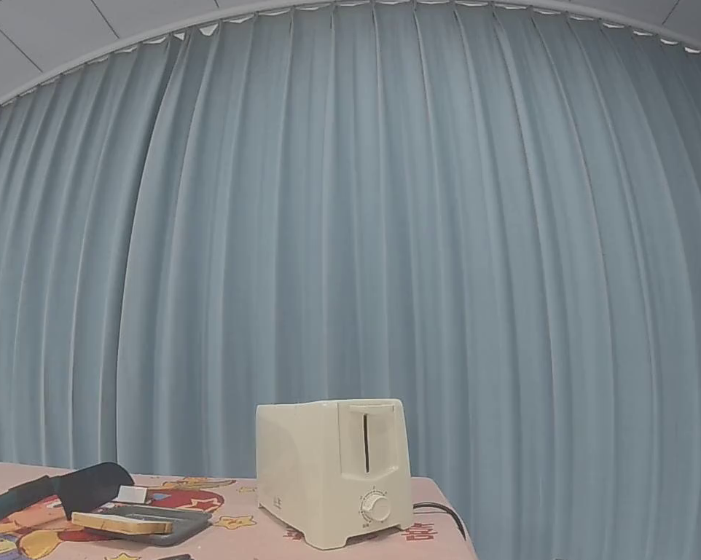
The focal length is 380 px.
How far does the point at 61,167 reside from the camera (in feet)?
5.59

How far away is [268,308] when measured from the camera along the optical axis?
1.34m

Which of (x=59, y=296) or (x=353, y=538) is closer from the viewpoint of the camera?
(x=353, y=538)

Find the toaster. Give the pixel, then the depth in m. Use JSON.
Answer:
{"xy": [336, 472], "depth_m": 0.365}

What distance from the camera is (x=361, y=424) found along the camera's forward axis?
397 mm

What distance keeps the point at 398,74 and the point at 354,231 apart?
0.81 m

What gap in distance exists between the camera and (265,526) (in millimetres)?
411

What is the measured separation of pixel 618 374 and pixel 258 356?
131.8cm

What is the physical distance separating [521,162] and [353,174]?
677 mm

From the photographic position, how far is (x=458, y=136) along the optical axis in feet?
5.02

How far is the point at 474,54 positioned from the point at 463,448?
1.75 metres

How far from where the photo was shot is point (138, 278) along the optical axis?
1.42m

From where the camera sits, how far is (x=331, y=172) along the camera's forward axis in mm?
1495

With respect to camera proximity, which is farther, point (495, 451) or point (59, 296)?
point (59, 296)

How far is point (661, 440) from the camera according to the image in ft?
3.46

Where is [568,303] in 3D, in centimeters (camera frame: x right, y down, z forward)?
(80.0, 5.6, 127.4)

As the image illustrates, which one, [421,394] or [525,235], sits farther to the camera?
[525,235]

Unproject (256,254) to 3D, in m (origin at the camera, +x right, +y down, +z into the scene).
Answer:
(-0.348, -0.101, 1.425)
